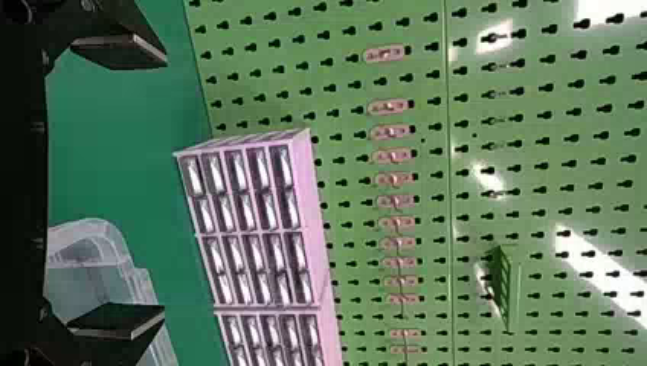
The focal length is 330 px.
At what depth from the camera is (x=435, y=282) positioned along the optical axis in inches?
29.86

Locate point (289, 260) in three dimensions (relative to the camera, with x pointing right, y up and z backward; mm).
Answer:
(-63, -140, -617)

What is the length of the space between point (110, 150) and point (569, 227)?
2.783 ft

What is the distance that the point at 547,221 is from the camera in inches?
26.68

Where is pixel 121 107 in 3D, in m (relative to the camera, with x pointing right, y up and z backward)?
(-0.299, 0.116, -0.486)

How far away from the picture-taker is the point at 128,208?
0.486 m

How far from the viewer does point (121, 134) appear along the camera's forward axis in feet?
1.582

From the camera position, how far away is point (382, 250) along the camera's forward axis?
0.755 metres

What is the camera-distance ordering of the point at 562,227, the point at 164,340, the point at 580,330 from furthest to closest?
the point at 580,330, the point at 562,227, the point at 164,340

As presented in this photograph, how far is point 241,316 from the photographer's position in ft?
2.214

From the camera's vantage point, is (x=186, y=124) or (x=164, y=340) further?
(x=186, y=124)

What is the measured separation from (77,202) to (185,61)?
0.366 metres

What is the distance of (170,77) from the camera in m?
0.604

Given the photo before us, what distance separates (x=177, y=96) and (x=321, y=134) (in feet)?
0.944

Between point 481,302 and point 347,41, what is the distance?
0.646 meters

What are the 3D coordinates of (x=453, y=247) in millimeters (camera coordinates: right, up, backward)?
(289, -138, -726)

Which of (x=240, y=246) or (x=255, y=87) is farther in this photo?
(x=255, y=87)

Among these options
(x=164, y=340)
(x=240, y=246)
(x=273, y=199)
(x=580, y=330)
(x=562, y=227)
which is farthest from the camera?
(x=580, y=330)

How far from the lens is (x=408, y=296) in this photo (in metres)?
0.778

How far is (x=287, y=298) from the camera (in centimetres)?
63.4

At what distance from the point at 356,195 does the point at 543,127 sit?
387 mm

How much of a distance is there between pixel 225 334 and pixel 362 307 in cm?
32.5
